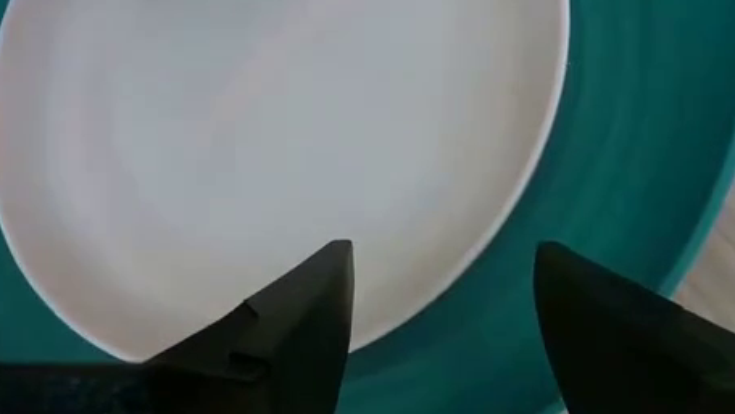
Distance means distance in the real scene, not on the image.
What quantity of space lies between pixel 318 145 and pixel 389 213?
0.114 ft

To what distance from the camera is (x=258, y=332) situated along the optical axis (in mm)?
70

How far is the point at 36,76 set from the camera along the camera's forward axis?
0.649ft

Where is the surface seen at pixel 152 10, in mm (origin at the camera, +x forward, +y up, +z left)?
(196, 74, 80)

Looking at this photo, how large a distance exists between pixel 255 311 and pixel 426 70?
0.366ft

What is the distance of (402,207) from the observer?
16.0cm

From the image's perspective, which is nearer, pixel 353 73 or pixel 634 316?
pixel 634 316

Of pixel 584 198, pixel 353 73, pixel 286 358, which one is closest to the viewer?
pixel 286 358

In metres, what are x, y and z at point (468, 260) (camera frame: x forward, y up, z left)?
(0.148, -0.015, -0.029)

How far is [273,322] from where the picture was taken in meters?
0.073

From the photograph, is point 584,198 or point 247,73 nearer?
point 584,198

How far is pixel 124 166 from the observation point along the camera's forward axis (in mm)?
193

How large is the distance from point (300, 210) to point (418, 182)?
1.58 inches

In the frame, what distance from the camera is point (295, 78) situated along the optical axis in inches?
7.11

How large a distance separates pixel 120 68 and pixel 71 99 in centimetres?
2.1

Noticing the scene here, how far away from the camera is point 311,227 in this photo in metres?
0.169

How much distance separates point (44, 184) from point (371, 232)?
4.79 inches

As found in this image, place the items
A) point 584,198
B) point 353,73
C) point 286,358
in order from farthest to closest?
point 353,73 → point 584,198 → point 286,358

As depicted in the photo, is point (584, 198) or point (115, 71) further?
point (115, 71)

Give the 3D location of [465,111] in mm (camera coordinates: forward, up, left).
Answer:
(157, 29, -30)

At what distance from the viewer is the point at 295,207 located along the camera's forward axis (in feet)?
0.566

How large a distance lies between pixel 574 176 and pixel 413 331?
0.208 feet

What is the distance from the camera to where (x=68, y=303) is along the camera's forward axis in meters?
0.174
